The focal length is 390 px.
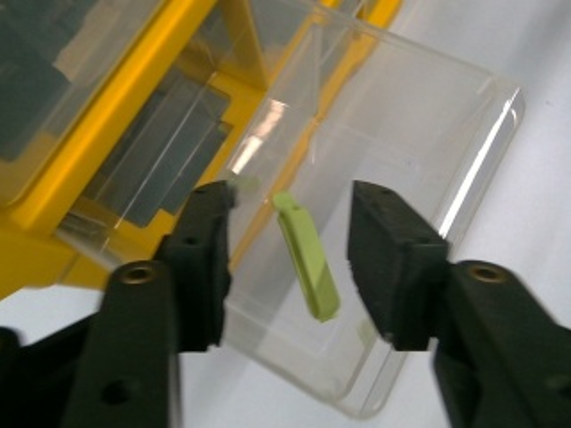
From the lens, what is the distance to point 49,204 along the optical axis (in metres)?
0.115

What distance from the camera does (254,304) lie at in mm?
312

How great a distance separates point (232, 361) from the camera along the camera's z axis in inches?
11.88

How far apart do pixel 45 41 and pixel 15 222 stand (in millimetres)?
52

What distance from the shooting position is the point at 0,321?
332 mm

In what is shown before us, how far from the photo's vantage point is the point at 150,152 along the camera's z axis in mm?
223

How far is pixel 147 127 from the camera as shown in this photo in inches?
8.92

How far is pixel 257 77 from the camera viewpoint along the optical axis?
21.8cm

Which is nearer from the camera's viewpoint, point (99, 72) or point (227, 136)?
point (99, 72)

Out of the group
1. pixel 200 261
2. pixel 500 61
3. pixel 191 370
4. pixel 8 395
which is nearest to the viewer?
pixel 8 395

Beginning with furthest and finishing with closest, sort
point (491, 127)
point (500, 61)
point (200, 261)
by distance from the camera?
1. point (500, 61)
2. point (491, 127)
3. point (200, 261)

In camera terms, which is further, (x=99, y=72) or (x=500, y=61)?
(x=500, y=61)

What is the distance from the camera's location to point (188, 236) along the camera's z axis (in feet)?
0.273

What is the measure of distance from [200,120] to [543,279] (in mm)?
271

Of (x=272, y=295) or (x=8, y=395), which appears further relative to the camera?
(x=272, y=295)

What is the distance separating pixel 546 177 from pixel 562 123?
0.162 ft

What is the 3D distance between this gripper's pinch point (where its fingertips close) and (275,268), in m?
0.211

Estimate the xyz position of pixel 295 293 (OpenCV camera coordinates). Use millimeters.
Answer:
(7, 63, 311)

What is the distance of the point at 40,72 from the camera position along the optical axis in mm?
102

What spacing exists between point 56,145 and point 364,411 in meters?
0.122

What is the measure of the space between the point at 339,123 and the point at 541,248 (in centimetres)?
18.5

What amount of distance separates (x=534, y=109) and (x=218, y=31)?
27.6cm

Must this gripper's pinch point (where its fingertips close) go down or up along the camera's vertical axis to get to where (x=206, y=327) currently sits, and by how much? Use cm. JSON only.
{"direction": "down", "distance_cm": 2.3}

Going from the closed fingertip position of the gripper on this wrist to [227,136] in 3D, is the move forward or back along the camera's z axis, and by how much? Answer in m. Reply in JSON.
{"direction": "forward", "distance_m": 0.113}

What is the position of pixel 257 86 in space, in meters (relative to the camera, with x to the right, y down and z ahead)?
(-0.016, -0.075, 0.226)

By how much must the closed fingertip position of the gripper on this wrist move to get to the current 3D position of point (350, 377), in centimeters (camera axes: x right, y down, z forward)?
(1.6, 4.6, 0.4)

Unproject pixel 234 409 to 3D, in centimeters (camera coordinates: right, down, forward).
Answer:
(-3.9, 14.9, 29.2)
